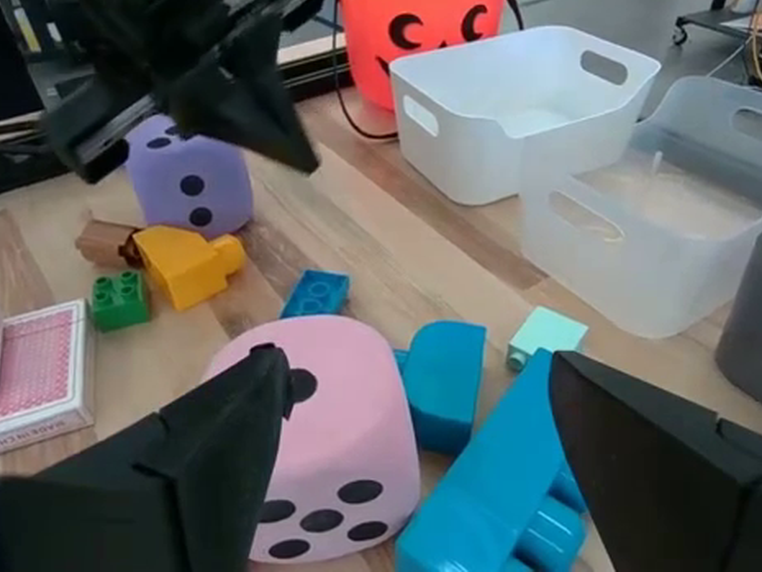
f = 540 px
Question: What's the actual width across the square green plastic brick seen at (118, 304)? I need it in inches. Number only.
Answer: 1.3

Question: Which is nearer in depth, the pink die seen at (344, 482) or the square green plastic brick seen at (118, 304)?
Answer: pink die

